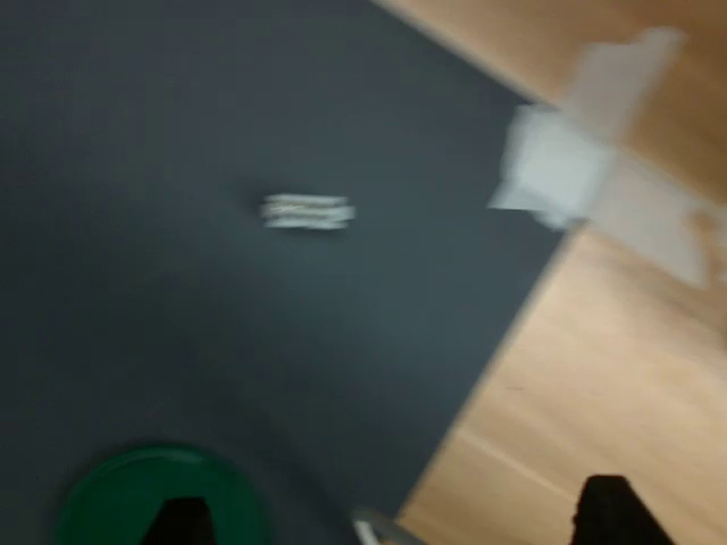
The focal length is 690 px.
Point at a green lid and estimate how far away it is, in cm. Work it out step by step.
Location: (111, 508)
Edges: (68, 495), (257, 495)
Span in the image = 257 − 68 = 189 px
Real span ≈ 7.5 cm
Depth = focal length × real span / span in the image = 690 × 7.5 / 189 = 27.4 cm
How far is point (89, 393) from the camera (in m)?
0.279
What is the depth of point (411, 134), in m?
0.280
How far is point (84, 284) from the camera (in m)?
0.275
